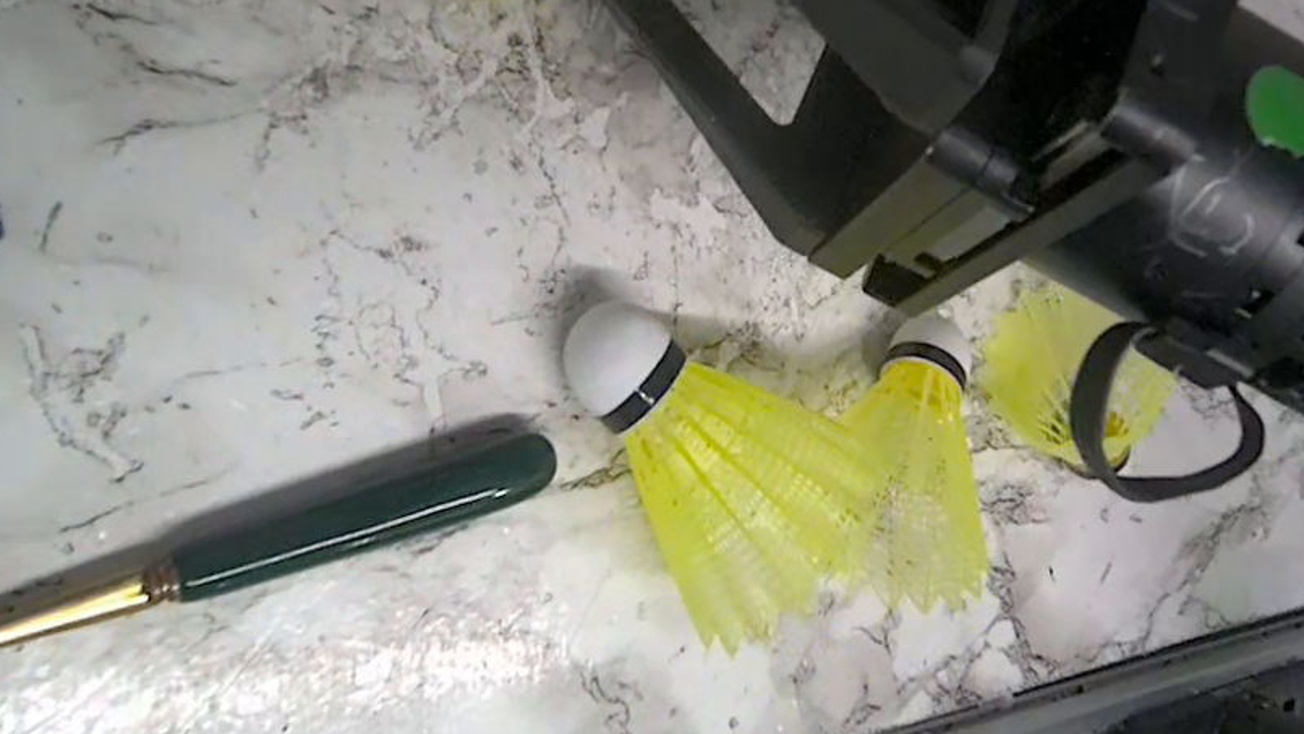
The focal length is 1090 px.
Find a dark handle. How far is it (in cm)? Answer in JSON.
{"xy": [468, 483], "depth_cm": 24.1}
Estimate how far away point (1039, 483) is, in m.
0.41
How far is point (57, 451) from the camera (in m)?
0.20
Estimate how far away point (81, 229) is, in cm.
19.8
